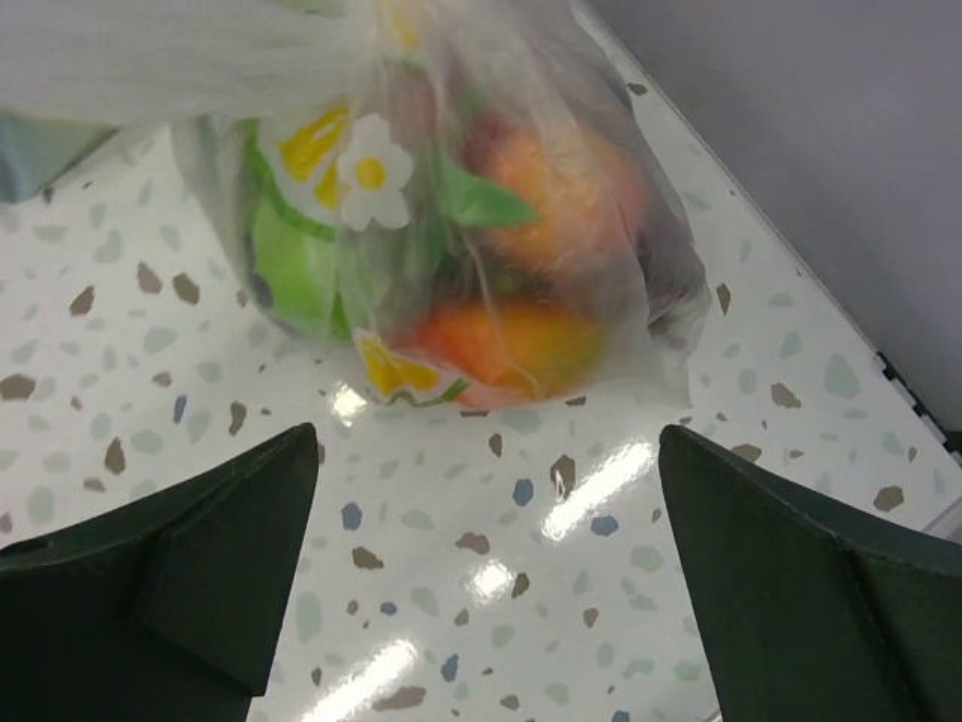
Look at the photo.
1. Taking x as the pixel column, increasing rightward, which object would argmax over x return: the knot at (197,62) or the fruit at (511,339)? Return JSON.
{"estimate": "the fruit"}
2. After a vertical cut through the gripper's center, which piece, left or right, should I keep to hold on to the knot at (197,62)? Return JSON.
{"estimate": "left"}
